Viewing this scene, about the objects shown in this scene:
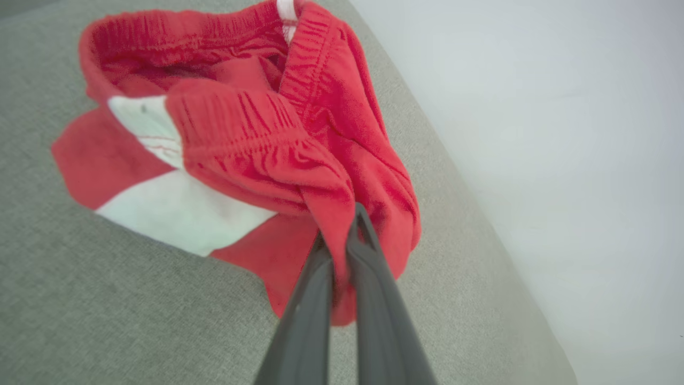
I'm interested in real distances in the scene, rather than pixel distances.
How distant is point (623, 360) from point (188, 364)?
1.190 meters

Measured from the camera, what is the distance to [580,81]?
334 mm

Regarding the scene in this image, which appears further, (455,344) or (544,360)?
(544,360)

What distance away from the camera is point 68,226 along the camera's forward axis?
0.418ft

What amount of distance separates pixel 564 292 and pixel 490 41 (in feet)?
2.122

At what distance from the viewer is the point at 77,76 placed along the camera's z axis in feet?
0.406

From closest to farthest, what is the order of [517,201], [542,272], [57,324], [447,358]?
[57,324] < [447,358] < [517,201] < [542,272]

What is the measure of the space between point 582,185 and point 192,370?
59.2cm

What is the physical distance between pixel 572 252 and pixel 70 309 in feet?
2.506

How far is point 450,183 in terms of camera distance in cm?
36.1

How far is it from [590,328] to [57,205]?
1078mm

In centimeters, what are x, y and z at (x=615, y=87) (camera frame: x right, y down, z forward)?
(36.3, -15.4, 32.0)

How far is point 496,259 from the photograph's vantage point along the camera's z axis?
0.404m

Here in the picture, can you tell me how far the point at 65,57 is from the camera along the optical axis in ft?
0.403

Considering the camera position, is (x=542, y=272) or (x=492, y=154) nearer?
(x=492, y=154)

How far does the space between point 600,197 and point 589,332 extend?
545mm

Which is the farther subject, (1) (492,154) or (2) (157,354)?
(1) (492,154)

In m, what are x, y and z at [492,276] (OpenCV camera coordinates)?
(0.225, 0.109, 0.380)

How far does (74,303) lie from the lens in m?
0.123

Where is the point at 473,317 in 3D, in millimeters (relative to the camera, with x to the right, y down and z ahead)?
(163, 142, 315)

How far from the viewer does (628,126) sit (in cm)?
34.2

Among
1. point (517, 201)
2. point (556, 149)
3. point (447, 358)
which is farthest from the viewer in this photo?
point (517, 201)

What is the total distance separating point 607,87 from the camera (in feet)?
1.063
